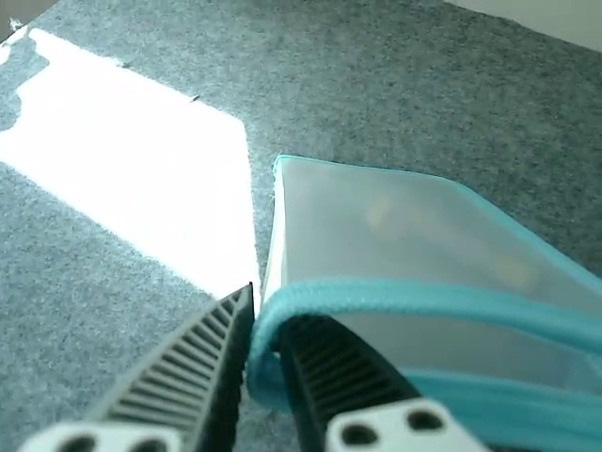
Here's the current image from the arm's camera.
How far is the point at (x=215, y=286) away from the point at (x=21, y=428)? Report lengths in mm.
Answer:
Estimated: 124 millimeters.
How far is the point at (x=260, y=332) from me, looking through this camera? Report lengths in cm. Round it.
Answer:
Maybe 11 centimeters.
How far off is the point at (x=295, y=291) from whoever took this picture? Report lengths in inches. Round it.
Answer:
I'd estimate 4 inches.
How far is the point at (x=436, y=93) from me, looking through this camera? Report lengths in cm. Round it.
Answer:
31 centimeters.
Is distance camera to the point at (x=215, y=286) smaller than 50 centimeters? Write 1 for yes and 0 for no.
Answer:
1
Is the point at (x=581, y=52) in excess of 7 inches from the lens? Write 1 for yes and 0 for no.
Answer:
1
